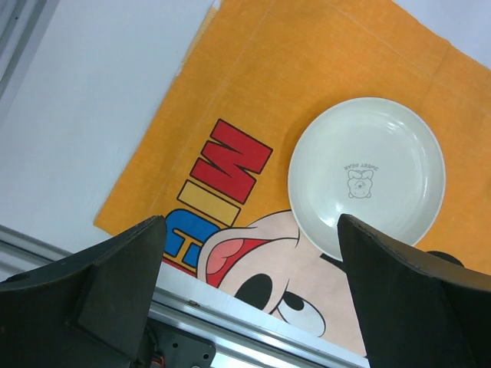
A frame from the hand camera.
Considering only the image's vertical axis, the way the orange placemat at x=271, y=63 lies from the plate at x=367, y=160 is up.
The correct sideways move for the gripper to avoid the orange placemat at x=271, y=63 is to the left.
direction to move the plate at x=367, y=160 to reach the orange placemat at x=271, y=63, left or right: left
